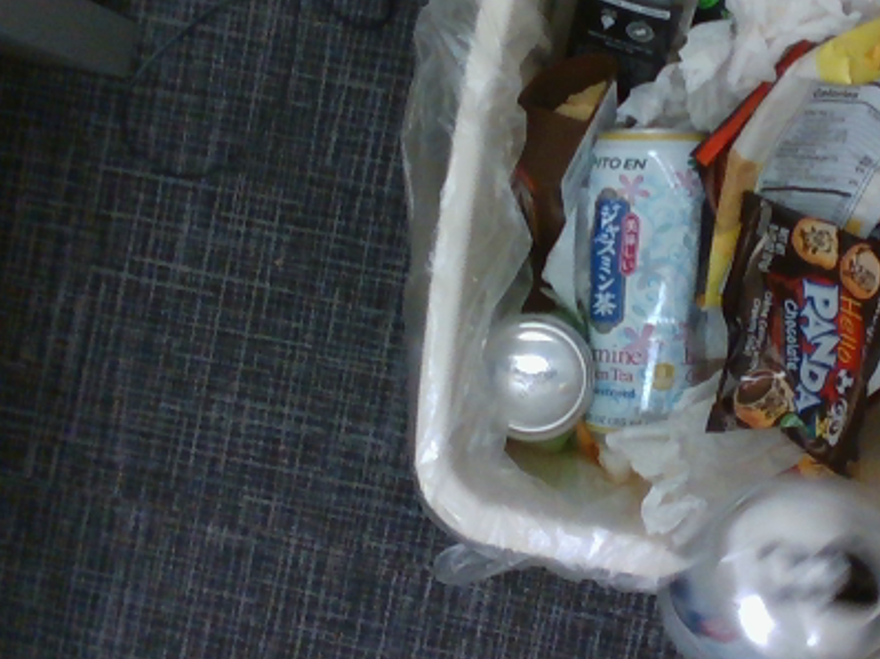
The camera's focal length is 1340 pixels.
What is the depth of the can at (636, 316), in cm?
61.5
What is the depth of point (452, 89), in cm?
55.4
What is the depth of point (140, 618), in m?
0.980
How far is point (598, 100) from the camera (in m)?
0.631
